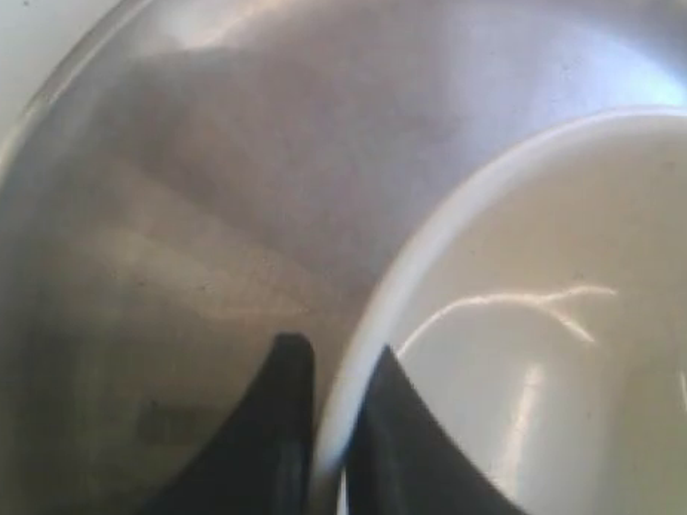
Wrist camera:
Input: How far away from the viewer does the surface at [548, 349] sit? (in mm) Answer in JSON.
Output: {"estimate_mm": 177}
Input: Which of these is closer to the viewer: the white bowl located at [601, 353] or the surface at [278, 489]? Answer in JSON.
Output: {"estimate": "surface at [278, 489]"}
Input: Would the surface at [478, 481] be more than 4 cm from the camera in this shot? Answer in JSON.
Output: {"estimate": true}
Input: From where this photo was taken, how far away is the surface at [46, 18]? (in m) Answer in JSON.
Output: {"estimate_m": 0.16}
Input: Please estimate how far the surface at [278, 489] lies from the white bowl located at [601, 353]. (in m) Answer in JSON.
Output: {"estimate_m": 0.12}
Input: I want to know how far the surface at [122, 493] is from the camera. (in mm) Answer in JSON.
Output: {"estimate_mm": 157}
